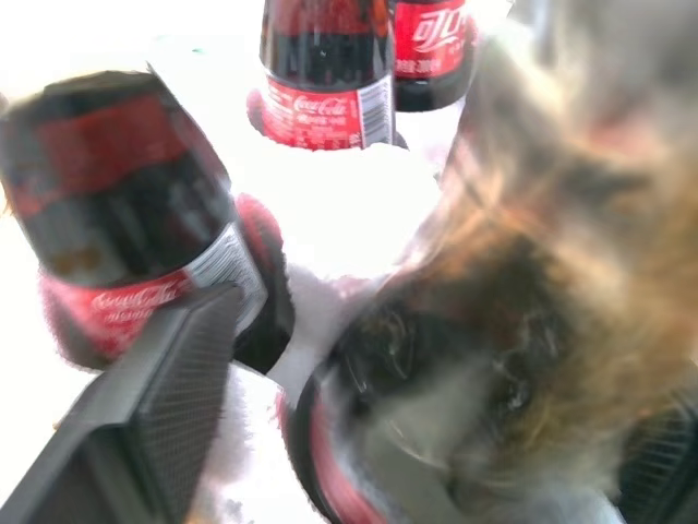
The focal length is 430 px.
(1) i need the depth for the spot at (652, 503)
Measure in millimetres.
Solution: 67 mm.
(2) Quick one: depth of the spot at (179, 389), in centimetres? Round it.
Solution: 7 cm.
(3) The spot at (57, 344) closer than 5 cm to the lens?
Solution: No.
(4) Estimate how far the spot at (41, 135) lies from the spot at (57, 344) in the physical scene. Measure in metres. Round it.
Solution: 0.05 m.
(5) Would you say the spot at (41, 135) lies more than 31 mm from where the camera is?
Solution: Yes.
